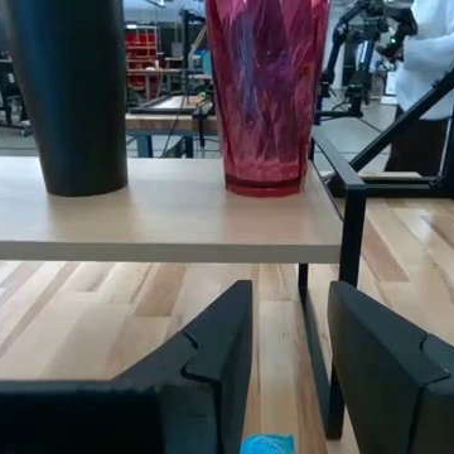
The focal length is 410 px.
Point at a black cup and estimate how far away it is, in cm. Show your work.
Location: (76, 87)
Edges: (23, 99), (125, 93)
Size in the image = √((125 − 23)² + (99 − 93)²) = 102 px
True size ≈ 6.4 cm
Depth = focal length × true size / size in the image = 410 × 6.4 / 102 = 25.7 cm
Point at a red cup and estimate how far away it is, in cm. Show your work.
Location: (264, 87)
Edges: (216, 98), (314, 98)
Size in the image = 314 − 216 = 98 px
True size ≈ 6.8 cm
Depth = focal length × true size / size in the image = 410 × 6.8 / 98 = 28.4 cm
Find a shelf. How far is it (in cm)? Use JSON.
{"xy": [106, 207], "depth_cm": 27.0}
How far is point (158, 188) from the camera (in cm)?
30.9
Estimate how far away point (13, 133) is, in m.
4.202
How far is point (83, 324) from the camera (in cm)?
39.4
